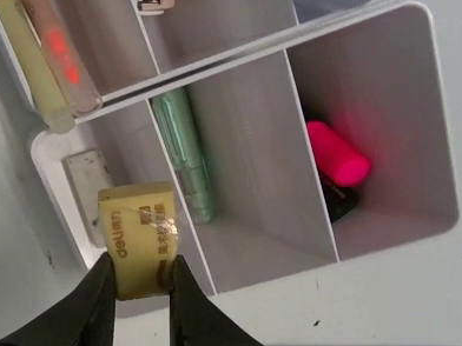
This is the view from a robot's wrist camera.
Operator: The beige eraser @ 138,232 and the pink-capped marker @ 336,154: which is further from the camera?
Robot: The pink-capped marker
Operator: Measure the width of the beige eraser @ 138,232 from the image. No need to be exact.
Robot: Roughly 2 centimeters
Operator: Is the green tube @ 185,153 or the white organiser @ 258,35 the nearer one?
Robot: The white organiser
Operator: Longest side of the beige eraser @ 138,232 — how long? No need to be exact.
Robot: Roughly 3 centimeters
